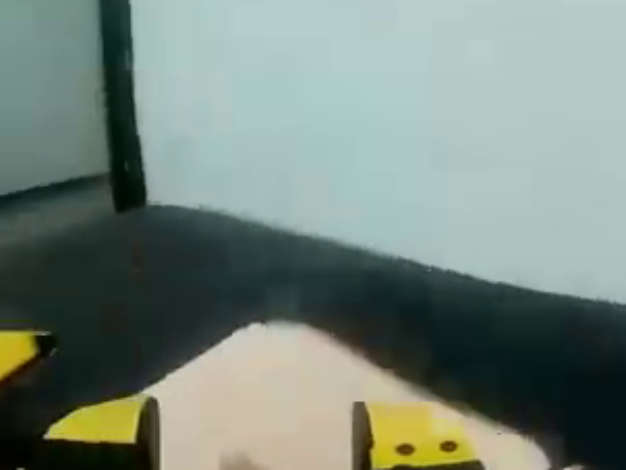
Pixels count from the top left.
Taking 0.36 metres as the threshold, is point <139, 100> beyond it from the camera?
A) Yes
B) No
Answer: A
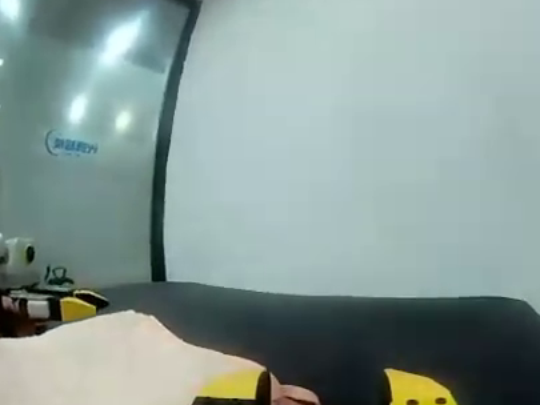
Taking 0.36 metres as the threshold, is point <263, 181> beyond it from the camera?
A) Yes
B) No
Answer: A
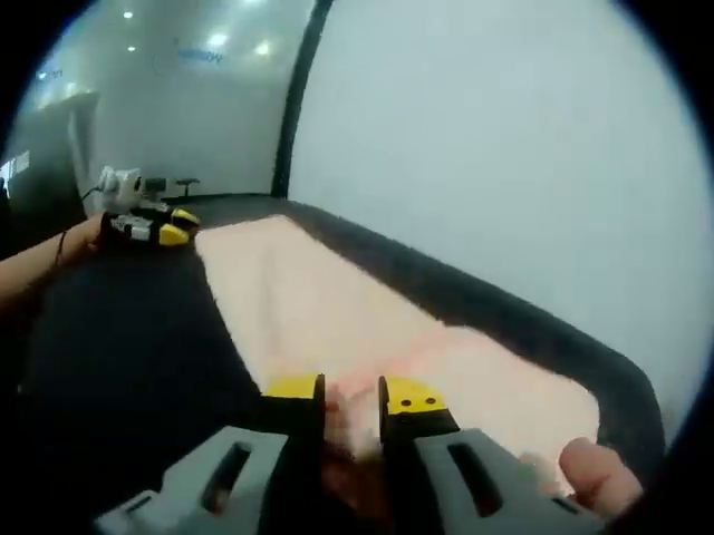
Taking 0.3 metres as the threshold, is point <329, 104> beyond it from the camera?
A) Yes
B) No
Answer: A
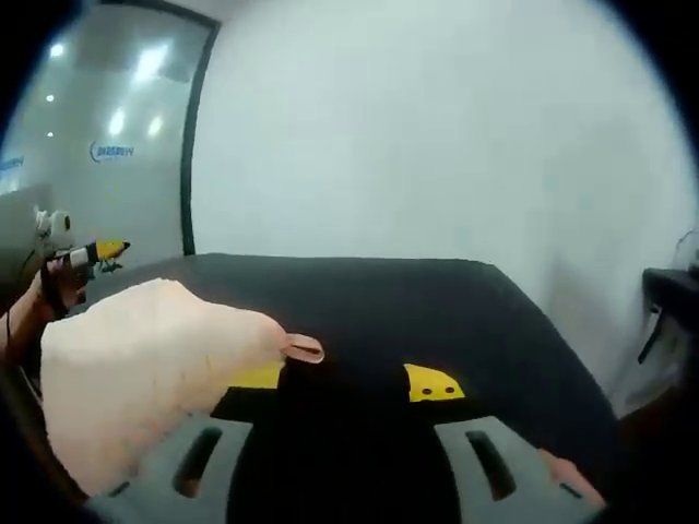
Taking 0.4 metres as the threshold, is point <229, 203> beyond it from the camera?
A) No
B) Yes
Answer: B
